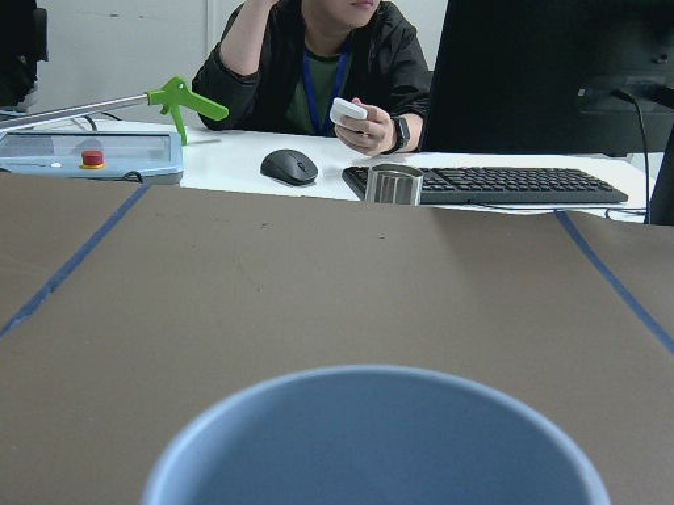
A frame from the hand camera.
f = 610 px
distance the spot at (522, 144) to the spot at (620, 362) (centimeters) = 36.7
camera depth of the spot at (620, 362) (centimeters) = 37.0
front-most of the spot at (522, 144), the spot at (174, 336) = spot at (174, 336)
